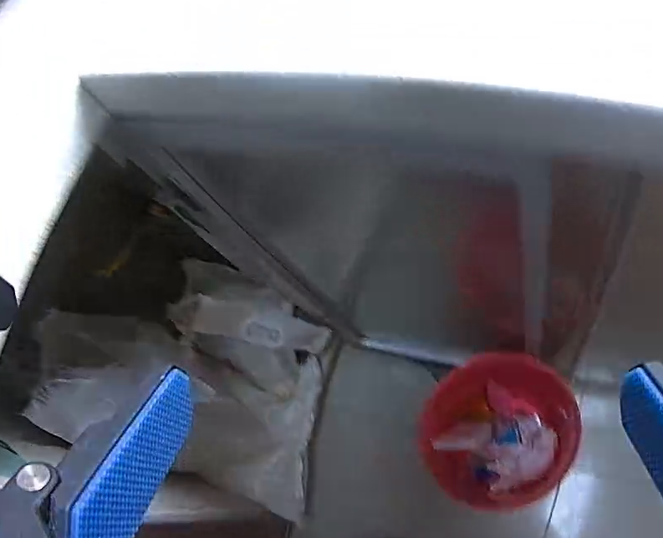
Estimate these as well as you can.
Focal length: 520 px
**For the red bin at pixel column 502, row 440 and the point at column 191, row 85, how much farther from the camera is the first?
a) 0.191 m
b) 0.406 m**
b

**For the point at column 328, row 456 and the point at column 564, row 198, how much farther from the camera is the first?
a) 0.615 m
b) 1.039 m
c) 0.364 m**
a

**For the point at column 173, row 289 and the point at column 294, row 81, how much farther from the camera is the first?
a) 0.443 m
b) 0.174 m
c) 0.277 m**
a

